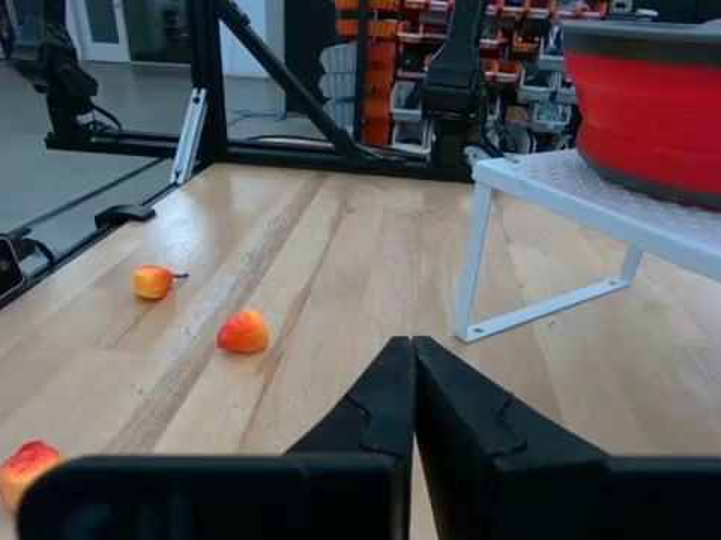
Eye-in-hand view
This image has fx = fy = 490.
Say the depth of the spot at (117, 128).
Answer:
It's about 0.830 meters away.
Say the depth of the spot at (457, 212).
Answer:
It's about 0.617 meters away.
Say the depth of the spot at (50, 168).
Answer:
It's about 3.458 meters away.
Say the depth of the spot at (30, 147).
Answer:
It's about 3.810 meters away.
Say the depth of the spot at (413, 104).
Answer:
It's about 2.433 meters away.
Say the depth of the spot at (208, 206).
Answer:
It's about 0.602 meters away.
